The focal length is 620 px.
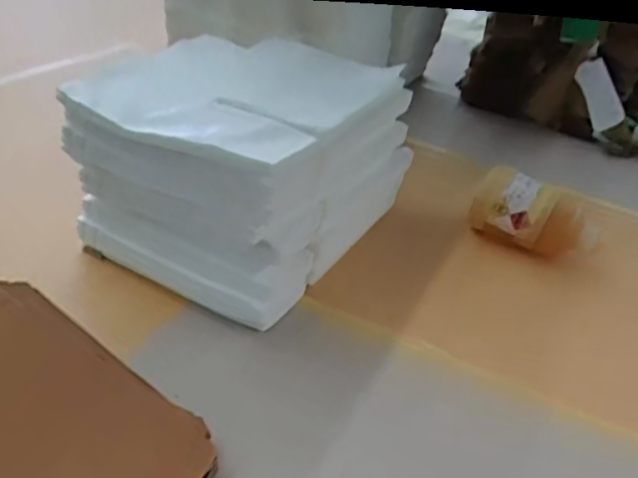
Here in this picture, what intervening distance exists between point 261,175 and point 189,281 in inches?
4.63

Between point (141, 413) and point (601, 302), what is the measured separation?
46.8 centimetres

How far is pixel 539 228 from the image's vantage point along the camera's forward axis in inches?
22.42

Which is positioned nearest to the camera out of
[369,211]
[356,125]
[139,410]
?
[139,410]

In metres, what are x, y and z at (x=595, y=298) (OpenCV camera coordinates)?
(0.273, 0.059, 0.611)

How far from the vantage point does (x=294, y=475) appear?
0.350m

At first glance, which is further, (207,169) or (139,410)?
(207,169)

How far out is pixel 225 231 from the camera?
1.358 feet

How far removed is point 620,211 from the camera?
678 mm

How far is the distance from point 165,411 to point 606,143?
2.299ft

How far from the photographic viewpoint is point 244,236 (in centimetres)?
40.9

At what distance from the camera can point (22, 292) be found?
1.174ft

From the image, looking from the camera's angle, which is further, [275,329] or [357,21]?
[357,21]

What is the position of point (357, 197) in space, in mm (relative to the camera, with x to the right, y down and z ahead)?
(35, -37, 557)

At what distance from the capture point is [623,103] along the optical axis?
886 millimetres

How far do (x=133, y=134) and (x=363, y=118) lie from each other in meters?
0.182

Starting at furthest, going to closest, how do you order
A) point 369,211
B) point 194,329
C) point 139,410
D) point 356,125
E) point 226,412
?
point 369,211
point 356,125
point 194,329
point 226,412
point 139,410

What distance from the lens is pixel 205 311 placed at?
451 mm

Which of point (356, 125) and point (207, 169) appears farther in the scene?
point (356, 125)

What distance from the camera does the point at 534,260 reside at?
59.2 centimetres

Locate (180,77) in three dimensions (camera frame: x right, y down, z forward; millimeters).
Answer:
(-108, -126, 485)

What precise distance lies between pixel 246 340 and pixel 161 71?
0.219 metres

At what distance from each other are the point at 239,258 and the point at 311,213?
0.062 metres
